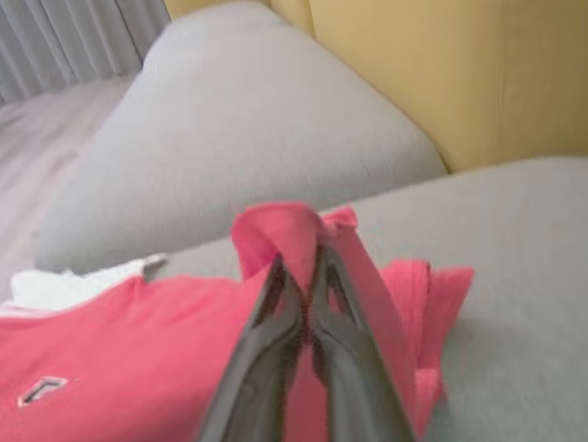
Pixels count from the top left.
| farther one between the point at [199, 284] and the point at [214, 185] | The point at [214, 185]. |
| farther one between the point at [51, 182] and the point at [409, 282] | The point at [51, 182]. |
| farther one between the point at [558, 386] and the point at [22, 237] | The point at [22, 237]. |
| the point at [9, 391] camera distance | 26.5 centimeters. |
